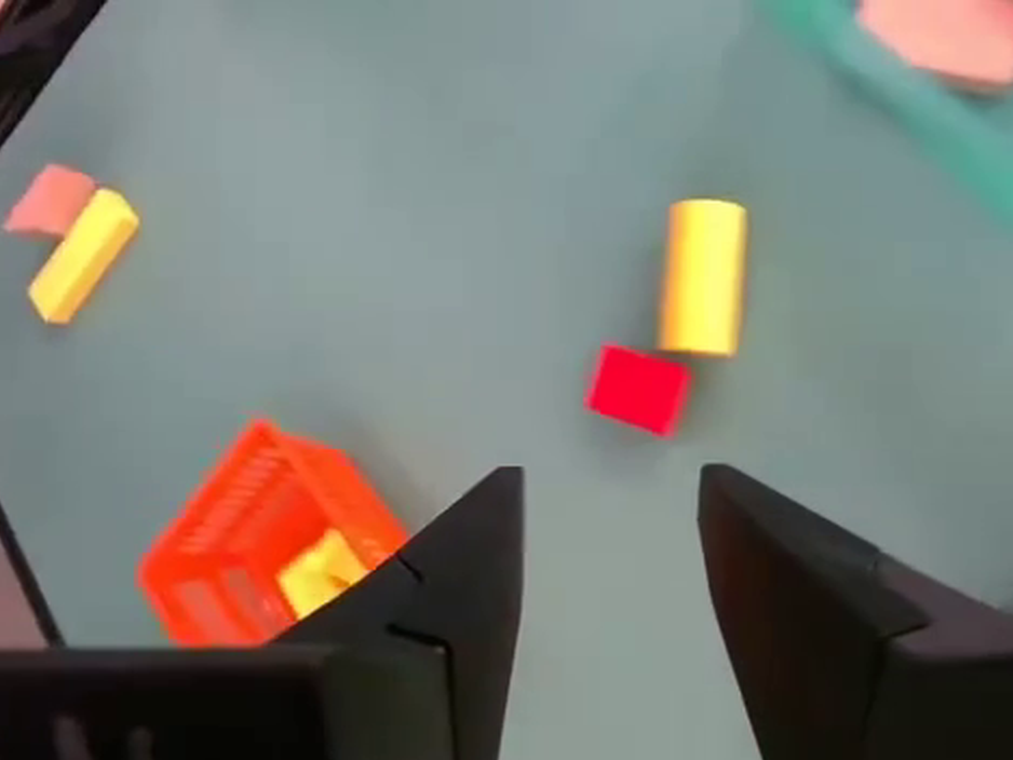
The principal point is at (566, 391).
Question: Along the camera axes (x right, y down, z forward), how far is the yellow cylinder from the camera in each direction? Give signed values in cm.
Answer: (5.8, -6.1, 28.0)

